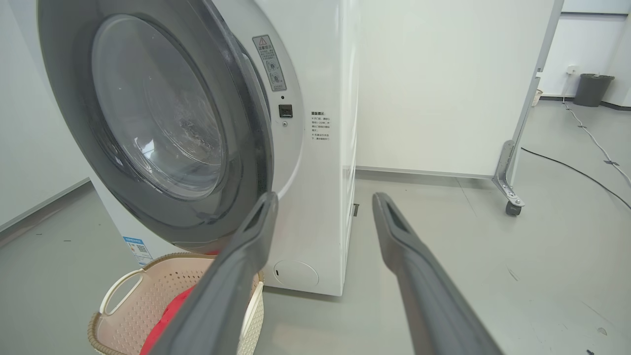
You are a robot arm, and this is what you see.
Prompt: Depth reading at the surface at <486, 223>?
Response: approx. 0.815 metres

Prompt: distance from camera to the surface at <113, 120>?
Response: approx. 0.454 metres

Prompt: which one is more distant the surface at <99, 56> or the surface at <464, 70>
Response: the surface at <464, 70>

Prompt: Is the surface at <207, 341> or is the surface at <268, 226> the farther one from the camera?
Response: the surface at <268, 226>

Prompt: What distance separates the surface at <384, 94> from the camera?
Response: approx. 0.891 metres

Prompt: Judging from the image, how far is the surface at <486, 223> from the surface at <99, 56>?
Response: approx. 1.103 metres

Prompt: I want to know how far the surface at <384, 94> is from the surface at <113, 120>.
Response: approx. 0.803 metres

